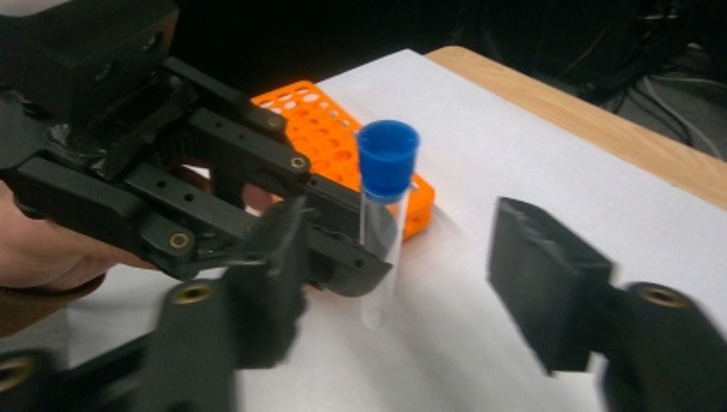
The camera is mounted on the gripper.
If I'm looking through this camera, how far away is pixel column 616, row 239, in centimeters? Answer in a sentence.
The z-distance from the camera to pixel column 616, row 239 is 30.1 centimeters.
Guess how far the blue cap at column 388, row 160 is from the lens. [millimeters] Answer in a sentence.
Relative to the camera, the blue cap at column 388, row 160 sits at a depth of 93 millimeters.
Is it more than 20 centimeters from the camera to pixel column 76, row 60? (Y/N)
N
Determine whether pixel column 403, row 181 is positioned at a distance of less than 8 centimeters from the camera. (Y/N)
N
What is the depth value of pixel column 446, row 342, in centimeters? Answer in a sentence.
Pixel column 446, row 342 sits 25.6 centimeters from the camera.
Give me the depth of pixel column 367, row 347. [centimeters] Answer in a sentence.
From where the picture was taken, pixel column 367, row 347 is about 25.9 centimeters away.
